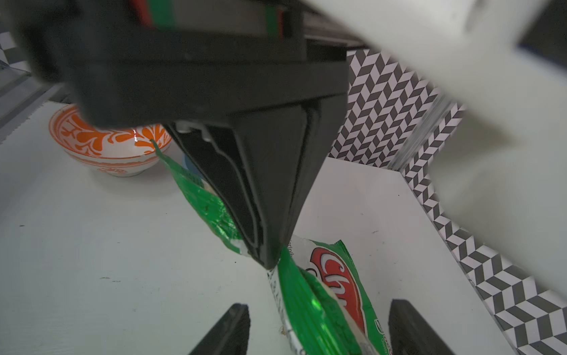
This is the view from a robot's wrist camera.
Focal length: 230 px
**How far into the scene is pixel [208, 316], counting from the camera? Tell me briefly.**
The estimated depth of pixel [208, 316] from the camera is 26 cm.

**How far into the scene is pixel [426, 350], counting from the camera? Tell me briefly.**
The estimated depth of pixel [426, 350] from the camera is 6 cm.

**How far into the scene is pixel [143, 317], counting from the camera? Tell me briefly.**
The estimated depth of pixel [143, 317] from the camera is 24 cm.

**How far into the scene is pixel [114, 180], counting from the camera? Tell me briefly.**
The estimated depth of pixel [114, 180] from the camera is 34 cm.

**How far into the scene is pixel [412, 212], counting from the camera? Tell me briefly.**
The estimated depth of pixel [412, 212] from the camera is 53 cm.

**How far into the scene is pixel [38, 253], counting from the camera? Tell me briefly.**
The estimated depth of pixel [38, 253] from the camera is 26 cm.

